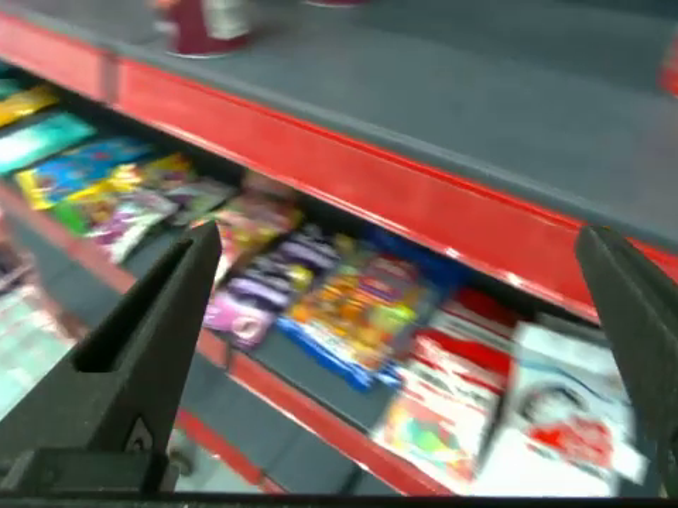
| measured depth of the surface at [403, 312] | 25.6 inches. |
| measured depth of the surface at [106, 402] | 2.9 inches. |
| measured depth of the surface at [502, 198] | 8.7 inches. |
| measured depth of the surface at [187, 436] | 40.7 inches. |
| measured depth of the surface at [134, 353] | 3.3 inches. |
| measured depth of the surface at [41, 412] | 2.9 inches. |
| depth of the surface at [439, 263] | 28.0 inches. |
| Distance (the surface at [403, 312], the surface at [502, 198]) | 17.4 inches. |
